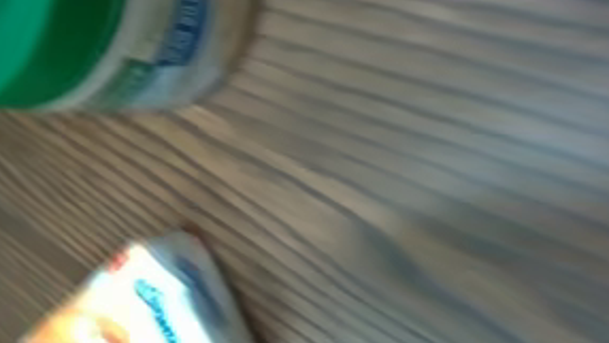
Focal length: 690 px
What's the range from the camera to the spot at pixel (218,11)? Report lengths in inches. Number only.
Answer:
7.3
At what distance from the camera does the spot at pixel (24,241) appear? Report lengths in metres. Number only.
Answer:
0.257
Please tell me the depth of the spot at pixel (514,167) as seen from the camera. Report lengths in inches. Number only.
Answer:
7.2
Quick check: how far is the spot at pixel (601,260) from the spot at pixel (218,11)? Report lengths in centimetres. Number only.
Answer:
11.3
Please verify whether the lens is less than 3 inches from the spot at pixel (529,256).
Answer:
no
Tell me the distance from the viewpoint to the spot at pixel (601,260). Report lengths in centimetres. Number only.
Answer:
17.6
